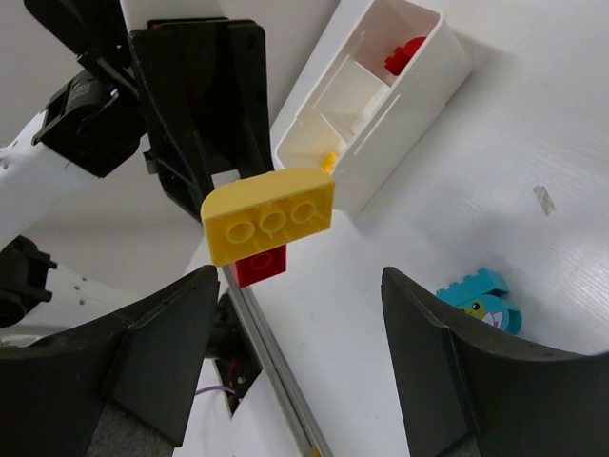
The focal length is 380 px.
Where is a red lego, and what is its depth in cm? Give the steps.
Location: (267, 264)
Edges: (234, 276), (286, 256)
Size in the image = sqrt((286 - 234)^2 + (276 - 256)^2) = 56 px
Real size: about 3.1 cm
Distance from the camera = focal length * real size / size in the image = 380 * 3.1 / 56 = 21.0 cm
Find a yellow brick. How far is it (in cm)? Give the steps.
Location: (259, 213)
Edges: (205, 231), (333, 188)
Size in the image = sqrt((333 - 205)^2 + (231 - 188)^2) = 135 px
Real size: about 6.0 cm
Distance from the camera = focal length * real size / size in the image = 380 * 6.0 / 135 = 16.9 cm
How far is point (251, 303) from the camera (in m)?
0.668
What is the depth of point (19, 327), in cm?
41.7
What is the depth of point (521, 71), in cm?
39.9
